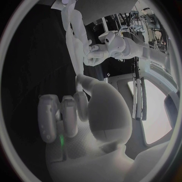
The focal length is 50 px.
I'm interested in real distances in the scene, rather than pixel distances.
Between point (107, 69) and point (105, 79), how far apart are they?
1.590 ft

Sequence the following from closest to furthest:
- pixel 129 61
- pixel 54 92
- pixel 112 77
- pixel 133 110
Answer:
pixel 133 110 → pixel 54 92 → pixel 129 61 → pixel 112 77

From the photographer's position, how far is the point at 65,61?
563 mm

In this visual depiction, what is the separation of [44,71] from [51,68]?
70 mm

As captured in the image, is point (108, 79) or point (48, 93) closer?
point (48, 93)

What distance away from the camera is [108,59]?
2.38 metres

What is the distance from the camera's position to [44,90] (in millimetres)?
329

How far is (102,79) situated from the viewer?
2409 mm

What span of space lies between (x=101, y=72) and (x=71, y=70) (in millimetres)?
1858

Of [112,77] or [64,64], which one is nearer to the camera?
[64,64]

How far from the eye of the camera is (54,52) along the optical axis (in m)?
0.41

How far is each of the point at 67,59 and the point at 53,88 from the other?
359 mm

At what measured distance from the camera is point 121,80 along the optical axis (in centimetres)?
221.9

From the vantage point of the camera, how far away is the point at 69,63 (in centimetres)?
63.5

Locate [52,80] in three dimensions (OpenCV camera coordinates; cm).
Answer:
(-35.5, -8.2, 40.9)

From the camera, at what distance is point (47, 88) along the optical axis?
0.36m

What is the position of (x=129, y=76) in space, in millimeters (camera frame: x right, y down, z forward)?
(2050, -613, 2110)
